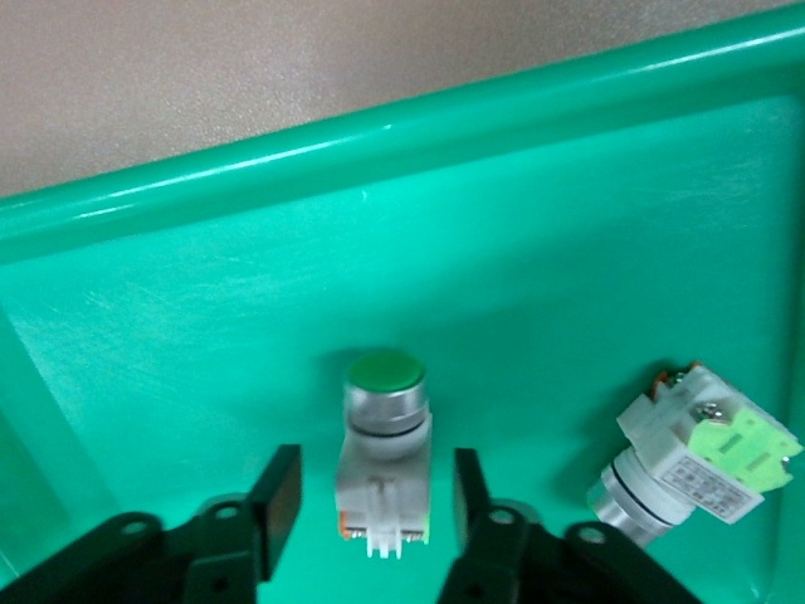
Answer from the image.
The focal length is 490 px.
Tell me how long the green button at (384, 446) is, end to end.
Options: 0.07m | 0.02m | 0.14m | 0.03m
0.07m
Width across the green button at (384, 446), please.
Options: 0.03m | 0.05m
0.03m
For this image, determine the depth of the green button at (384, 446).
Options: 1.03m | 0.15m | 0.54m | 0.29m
0.15m
